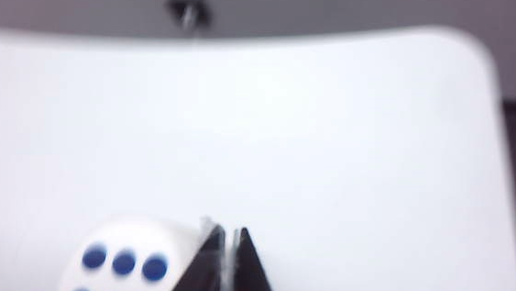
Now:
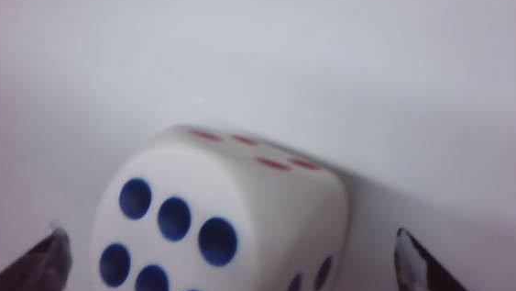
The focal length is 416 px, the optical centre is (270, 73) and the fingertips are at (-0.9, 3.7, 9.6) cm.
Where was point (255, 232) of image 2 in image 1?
[179, 254]
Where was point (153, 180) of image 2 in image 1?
[107, 241]
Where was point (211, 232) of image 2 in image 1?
[150, 263]
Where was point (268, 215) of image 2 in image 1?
[185, 246]
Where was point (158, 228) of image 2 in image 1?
[112, 269]
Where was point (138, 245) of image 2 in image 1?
[97, 284]
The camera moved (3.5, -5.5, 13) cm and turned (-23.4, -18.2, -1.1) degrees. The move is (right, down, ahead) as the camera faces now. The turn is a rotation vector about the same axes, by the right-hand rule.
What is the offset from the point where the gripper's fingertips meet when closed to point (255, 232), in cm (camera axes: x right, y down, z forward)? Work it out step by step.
Same point in image 1: (179, 254)
Lens distortion: small
With the camera's turn undone = (179, 254) rotated by (23.4, 18.2, 1.1) degrees = (315, 71)
Shift in y = 71 - 232 = -161 px
Pixels from centre = 71 - 73 = -2 px
Depth = (focal length * move down - pixels from centre * move ahead) / shift = (416 * (-5.5) - (-2) * 13) / (-161) = (-2288 - (-26)) / (-161) = -2262 / (-161) = 14.0 cm
Right of the camera = (x - centre x) * depth / focal length = (255 - 270) * 14.0 / 416 = -0.5 cm
Down from the camera = (y - centre y) * depth / focal length = (232 - 73) * 14.0 / 416 = 5.4 cm
Offset = (right, down, depth) - fingertips = (-0.5, 5.4, 14.0) - (-0.9, 3.7, 9.6) = (0.4, 1.7, 4.4) cm
Between the fingers? no
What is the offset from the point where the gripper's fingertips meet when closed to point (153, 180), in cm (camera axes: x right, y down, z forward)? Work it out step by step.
Same point in image 1: (107, 241)
Lens distortion: small
With the camera's turn undone = (107, 241) rotated by (23.4, 18.2, 1.1) degrees = (253, 55)
Shift in y = 55 - 180 = -125 px
Pixels from centre = 55 - 73 = -18 px
Depth = (focal length * move down - pixels from centre * move ahead) / shift = (416 * (-5.5) - (-18) * 13) / (-125) = (-2288 - (-234)) / (-125) = -2054 / (-125) = 16.4 cm
Right of the camera = (x - centre x) * depth / focal length = (153 - 270) * 16.4 / 416 = -4.6 cm
Down from the camera = (y - centre y) * depth / focal length = (180 - 73) * 16.4 / 416 = 4.2 cm
Offset = (right, down, depth) - fingertips = (-4.6, 4.2, 16.4) - (-0.9, 3.7, 9.6) = (-3.7, 0.5, 6.8) cm
Between the fingers? no
